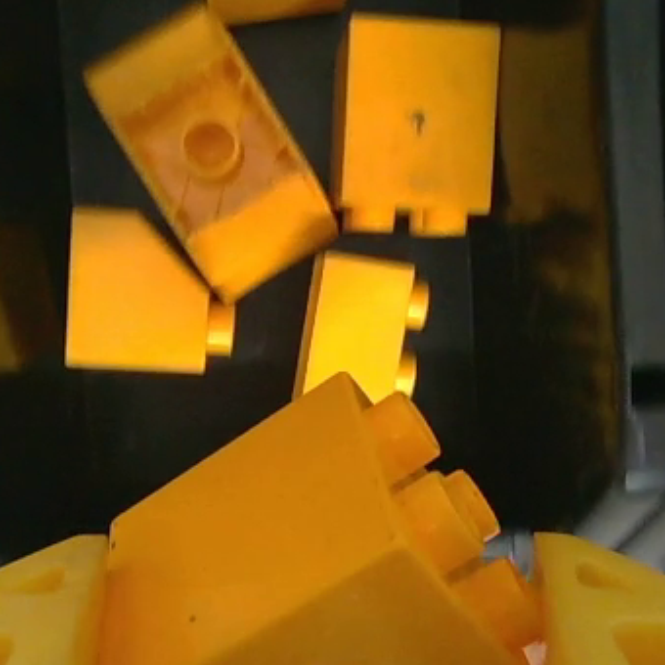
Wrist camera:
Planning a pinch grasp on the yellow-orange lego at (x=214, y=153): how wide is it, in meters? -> Approximately 0.032m.
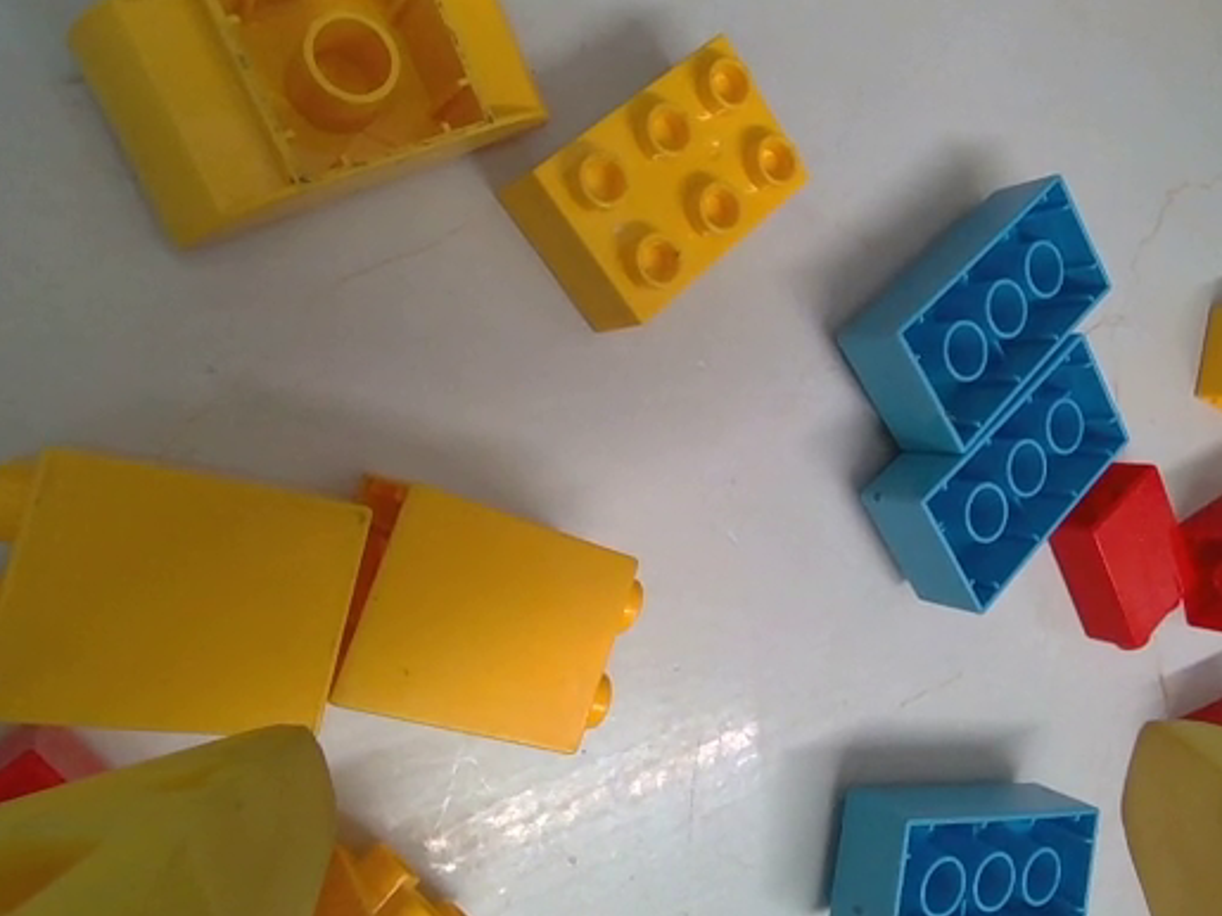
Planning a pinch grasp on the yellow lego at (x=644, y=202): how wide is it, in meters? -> Approximately 0.031m.
